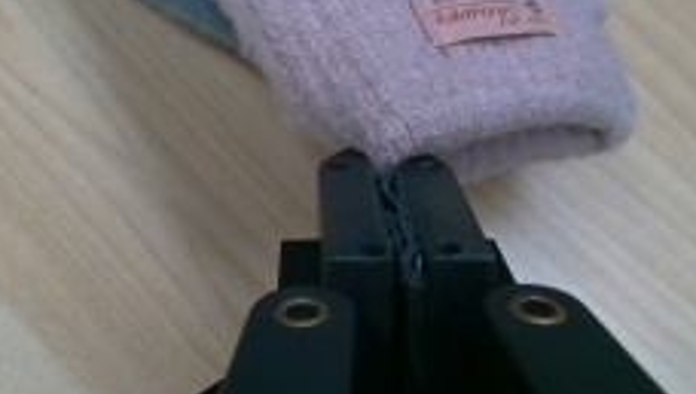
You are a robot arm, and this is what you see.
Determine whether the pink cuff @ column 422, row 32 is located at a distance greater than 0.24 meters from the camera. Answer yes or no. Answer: No.
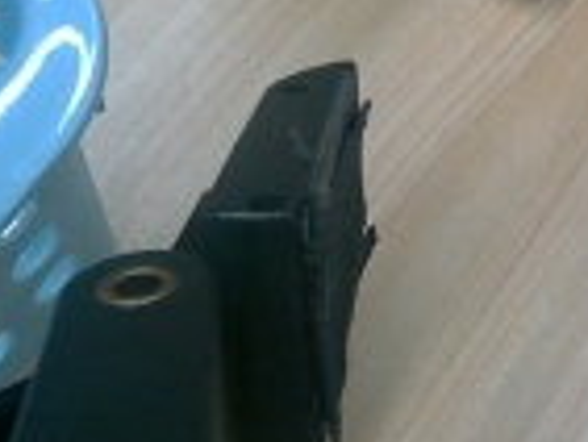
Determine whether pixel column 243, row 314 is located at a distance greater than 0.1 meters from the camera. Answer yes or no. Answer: No.
